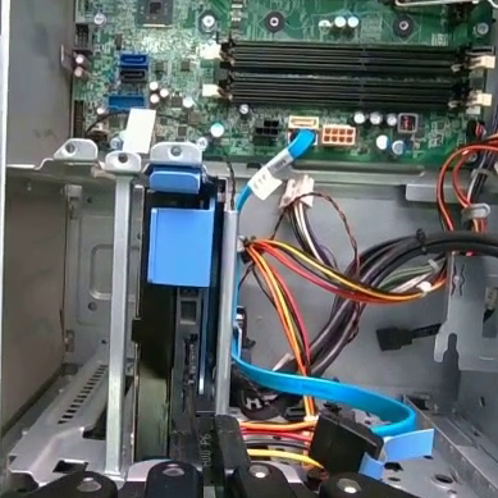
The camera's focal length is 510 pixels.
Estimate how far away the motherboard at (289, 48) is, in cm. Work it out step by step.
Real size ≈ 24.1 cm
Opposite edges: (72, 48), (489, 48)
Size in pixels = 489 − 72 = 417 px
Depth = focal length × real size / size in pixels = 510 × 24.1 / 417 = 29.5 cm
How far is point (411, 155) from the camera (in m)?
0.30
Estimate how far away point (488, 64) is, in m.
0.28
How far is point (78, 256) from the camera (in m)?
0.33
